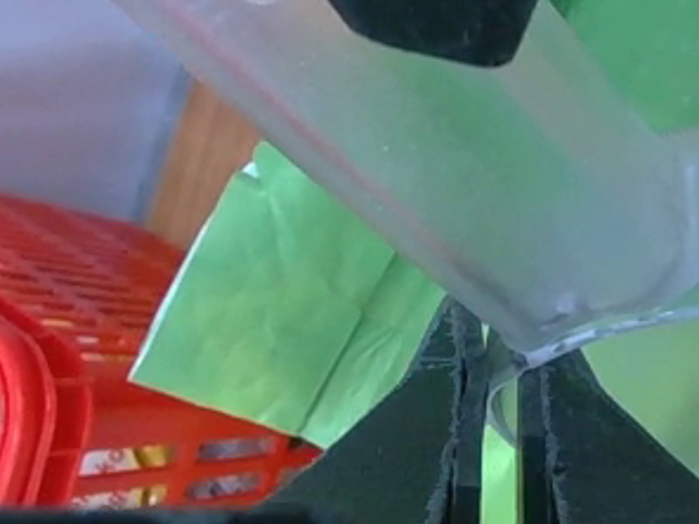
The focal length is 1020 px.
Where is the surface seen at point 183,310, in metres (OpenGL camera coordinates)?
(-0.030, -0.009, -0.201)

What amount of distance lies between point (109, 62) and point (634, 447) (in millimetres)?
593

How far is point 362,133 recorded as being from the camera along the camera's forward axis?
0.330 feet

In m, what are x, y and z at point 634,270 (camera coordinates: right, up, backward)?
(0.034, -0.001, -0.120)

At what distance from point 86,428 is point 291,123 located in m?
0.232

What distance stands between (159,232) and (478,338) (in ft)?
1.785

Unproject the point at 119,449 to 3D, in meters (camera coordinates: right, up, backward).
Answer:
(-0.070, -0.058, -0.342)

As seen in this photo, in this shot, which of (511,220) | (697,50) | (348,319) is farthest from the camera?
(348,319)

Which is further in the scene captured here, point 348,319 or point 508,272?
point 348,319

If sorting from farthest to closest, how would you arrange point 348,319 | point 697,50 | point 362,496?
point 348,319 > point 697,50 > point 362,496

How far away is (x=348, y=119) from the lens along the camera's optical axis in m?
0.099

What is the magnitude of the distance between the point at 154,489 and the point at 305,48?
291mm

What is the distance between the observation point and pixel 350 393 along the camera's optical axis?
0.701ft

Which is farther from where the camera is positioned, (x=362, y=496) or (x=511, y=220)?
(x=511, y=220)

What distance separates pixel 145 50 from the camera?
654 mm

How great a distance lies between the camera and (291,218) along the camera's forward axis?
0.198 metres

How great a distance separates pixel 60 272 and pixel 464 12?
39.7cm

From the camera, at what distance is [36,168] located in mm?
638

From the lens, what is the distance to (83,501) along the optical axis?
33.9 centimetres

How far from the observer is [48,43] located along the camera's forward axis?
1.997 ft

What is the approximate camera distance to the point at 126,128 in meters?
0.669

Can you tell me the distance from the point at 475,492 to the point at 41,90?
0.582m

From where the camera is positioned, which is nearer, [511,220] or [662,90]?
[511,220]
